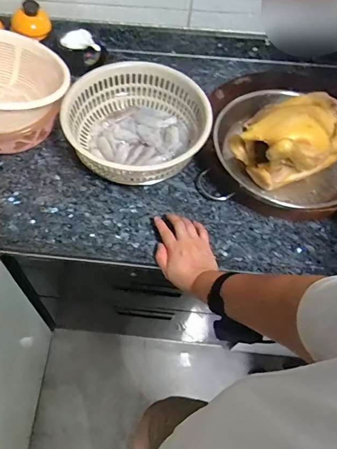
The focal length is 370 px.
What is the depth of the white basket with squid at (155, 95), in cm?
75.5
